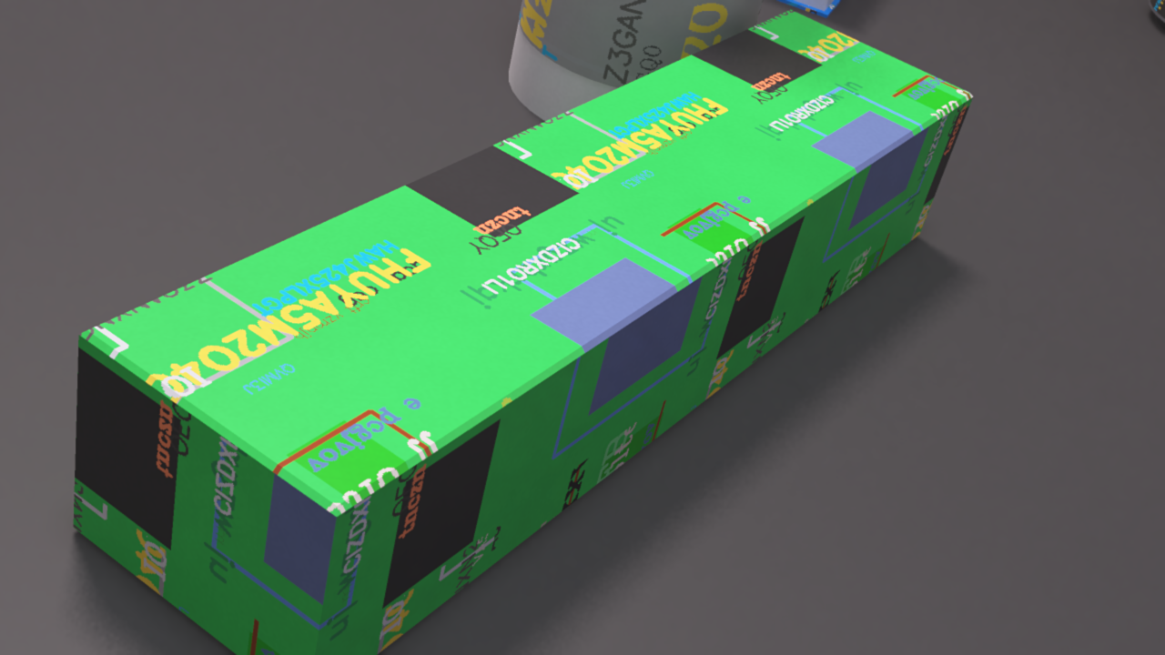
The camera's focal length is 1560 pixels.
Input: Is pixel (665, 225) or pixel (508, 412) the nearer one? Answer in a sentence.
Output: Depth-wise, of pixel (665, 225) and pixel (508, 412), the nearer is pixel (508, 412).
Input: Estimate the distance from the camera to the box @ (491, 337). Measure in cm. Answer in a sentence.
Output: The box @ (491, 337) lies at roughly 22.9 cm from the camera.
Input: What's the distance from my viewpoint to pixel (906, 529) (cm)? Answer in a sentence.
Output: Seen from the camera, pixel (906, 529) lies at a depth of 27.2 cm.
